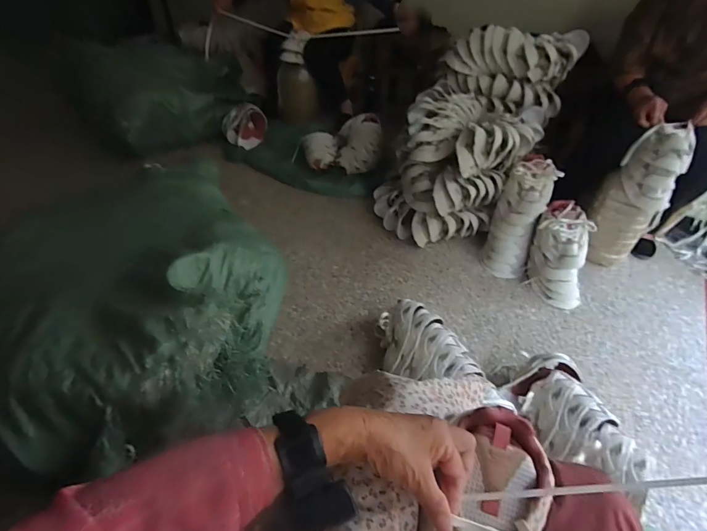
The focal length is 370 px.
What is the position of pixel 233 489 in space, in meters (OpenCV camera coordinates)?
(-0.087, 0.163, 0.272)

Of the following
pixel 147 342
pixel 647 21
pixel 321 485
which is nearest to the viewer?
pixel 321 485

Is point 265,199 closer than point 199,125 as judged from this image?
Yes

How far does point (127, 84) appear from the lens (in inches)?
56.61

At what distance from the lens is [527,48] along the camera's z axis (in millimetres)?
1338

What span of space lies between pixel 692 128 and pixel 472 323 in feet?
2.91

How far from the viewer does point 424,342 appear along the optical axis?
89.8cm

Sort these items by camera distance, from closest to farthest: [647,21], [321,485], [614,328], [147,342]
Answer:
[321,485] → [147,342] → [614,328] → [647,21]

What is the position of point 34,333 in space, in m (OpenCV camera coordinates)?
(-0.574, 0.123, 0.671)

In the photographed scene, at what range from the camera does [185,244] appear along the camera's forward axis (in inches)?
31.86

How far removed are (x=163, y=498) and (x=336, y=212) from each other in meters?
1.29

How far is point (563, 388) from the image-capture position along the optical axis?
822mm

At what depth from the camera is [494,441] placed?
390 millimetres

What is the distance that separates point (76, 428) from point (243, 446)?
1.678ft

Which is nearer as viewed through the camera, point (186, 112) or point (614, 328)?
point (614, 328)

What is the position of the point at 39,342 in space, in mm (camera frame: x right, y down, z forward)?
(-548, 135, 652)

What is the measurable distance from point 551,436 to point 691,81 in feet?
4.22

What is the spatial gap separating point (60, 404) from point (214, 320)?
0.27 m

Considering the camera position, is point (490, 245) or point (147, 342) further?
point (490, 245)

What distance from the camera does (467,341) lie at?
106.6cm

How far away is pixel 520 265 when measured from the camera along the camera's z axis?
49.65 inches

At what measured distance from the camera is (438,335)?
0.91m

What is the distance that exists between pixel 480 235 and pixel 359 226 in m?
0.45
